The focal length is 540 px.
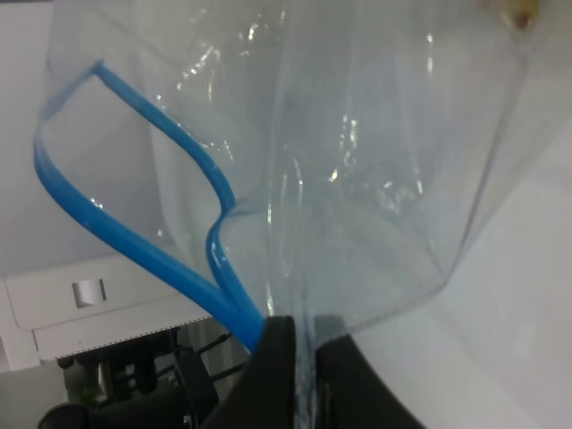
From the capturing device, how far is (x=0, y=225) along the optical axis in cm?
80.9

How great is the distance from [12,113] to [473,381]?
0.715 m

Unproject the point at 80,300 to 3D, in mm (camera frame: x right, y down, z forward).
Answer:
(-419, 173, 1112)

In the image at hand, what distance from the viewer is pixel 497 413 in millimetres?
101

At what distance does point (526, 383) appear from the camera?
9.2 centimetres

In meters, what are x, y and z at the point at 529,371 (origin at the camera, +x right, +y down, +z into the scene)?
(0.042, 0.027, 0.096)

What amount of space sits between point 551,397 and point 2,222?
852 mm

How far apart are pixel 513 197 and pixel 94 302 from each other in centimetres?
106.5

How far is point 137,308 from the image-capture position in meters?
1.168

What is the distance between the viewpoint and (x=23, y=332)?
3.639 feet

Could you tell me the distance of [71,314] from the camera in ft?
3.686

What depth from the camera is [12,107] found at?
2.256ft

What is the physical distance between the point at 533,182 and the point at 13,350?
1.177 m

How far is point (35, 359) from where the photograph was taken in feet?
3.802

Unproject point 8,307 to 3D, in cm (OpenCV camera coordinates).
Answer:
(-53.8, 17.7, 106.0)

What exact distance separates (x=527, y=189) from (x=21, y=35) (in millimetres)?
627

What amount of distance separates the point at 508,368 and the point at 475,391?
0.015 m

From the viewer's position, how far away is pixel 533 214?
7.16 inches
